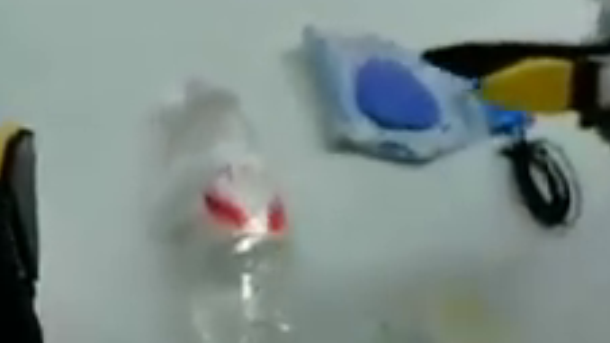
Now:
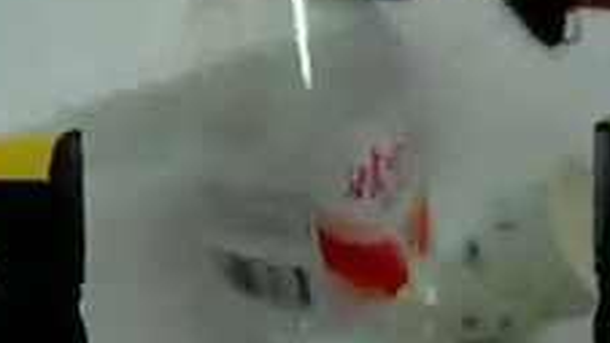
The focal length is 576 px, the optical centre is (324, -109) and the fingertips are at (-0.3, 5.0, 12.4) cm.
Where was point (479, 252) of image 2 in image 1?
[387, 328]
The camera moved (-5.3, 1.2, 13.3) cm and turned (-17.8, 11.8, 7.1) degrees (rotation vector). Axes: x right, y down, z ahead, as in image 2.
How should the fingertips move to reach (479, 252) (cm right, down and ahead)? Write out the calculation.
Same point in image 1: (387, 328)
Lens distortion: too large to triangulate
Depth by eye ~ 19.7 cm
Right of the camera ~ 6.3 cm
Down from the camera ~ 14.9 cm
Offset = (right, down, depth) - fingertips = (6.3, 14.9, 19.7) - (-0.3, 5.0, 12.4) = (6.6, 9.9, 7.3) cm
Would the fingertips close on that exact spot? no
